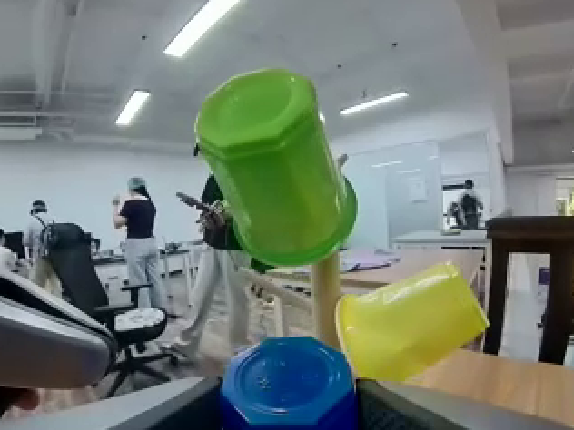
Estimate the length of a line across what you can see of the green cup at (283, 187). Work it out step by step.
Actual size ≈ 9.1 cm
Endpoints: (241, 77), (312, 262)
Apparent size = √((312 − 241)² + (262 − 77)²) = 198 px
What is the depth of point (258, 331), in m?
2.56
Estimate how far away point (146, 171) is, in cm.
487.3
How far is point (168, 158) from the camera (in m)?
5.13
